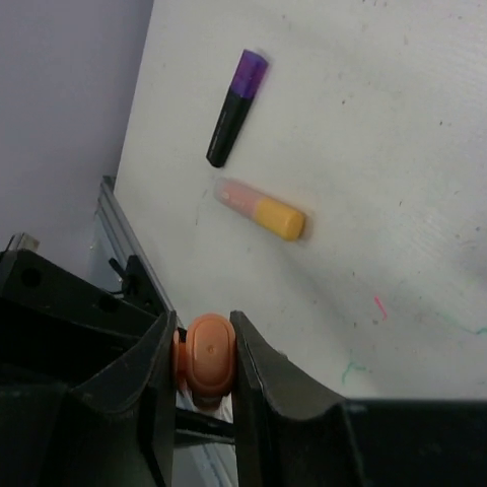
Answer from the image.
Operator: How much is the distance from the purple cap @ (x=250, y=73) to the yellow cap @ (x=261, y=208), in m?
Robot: 0.114 m
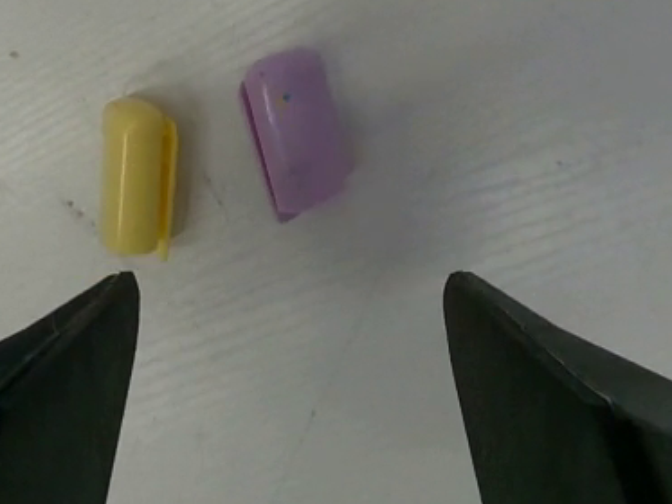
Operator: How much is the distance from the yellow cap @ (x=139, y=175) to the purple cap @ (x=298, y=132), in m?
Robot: 0.043 m
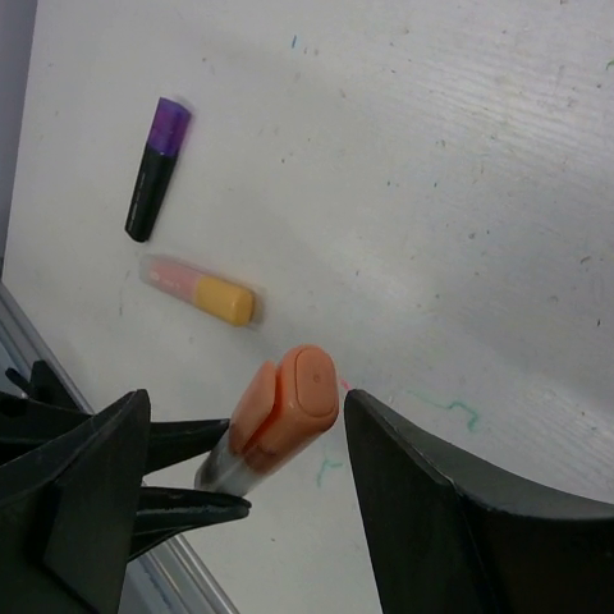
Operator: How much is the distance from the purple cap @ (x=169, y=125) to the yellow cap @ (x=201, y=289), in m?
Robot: 0.115 m
